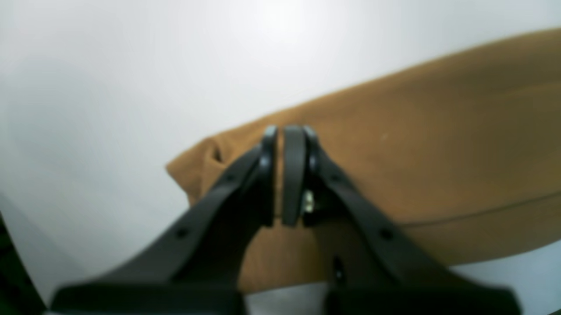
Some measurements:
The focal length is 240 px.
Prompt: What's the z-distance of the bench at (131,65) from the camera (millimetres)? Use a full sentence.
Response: The estimated depth of the bench at (131,65) from the camera is 191 mm.

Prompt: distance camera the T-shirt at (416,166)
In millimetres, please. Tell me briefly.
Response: The scene depth at the T-shirt at (416,166) is 157 mm.

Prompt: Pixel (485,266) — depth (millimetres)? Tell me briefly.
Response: The photo places pixel (485,266) at a depth of 168 mm.

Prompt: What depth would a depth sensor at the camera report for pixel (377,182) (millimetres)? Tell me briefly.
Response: Pixel (377,182) sits 156 mm from the camera.

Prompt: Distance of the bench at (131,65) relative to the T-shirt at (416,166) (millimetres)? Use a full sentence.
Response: The vector from the T-shirt at (416,166) to the bench at (131,65) has a length of 228 mm.

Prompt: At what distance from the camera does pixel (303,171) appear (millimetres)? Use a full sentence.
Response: By my estimate, pixel (303,171) is 98 mm from the camera.

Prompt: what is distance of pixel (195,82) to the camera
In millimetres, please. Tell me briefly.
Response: Pixel (195,82) is at a depth of 181 mm.

